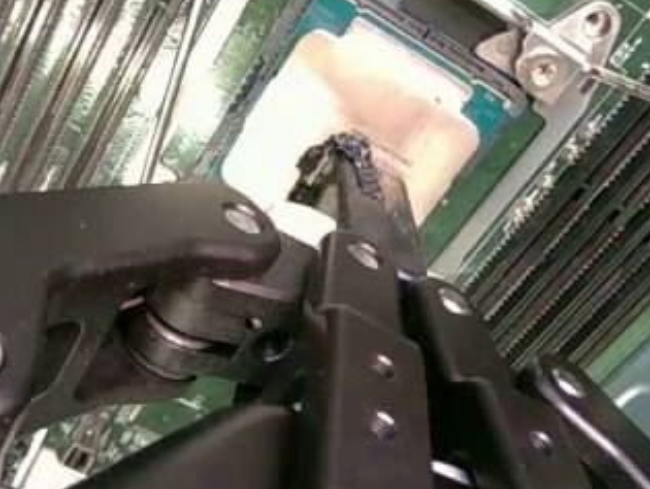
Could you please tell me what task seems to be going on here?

Working on a computer circuit board

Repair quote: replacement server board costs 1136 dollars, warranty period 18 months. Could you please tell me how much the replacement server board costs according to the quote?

1136 dollars

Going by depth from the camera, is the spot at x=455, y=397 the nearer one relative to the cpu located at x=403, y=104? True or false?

true

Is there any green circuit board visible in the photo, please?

Yes, green circuit board is visible.

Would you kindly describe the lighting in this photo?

Bright, with some overexposed areas

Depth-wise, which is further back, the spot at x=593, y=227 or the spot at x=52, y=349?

the spot at x=593, y=227

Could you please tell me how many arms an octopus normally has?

An octopus normally has eight arms.

